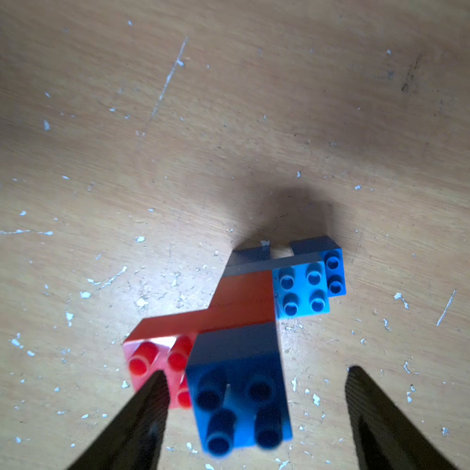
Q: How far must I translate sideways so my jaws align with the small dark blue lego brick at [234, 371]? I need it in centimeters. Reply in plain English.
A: Maybe 0.5cm left.
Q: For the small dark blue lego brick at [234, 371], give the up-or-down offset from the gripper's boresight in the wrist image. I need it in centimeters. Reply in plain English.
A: That's 1.8cm up, gripper frame.
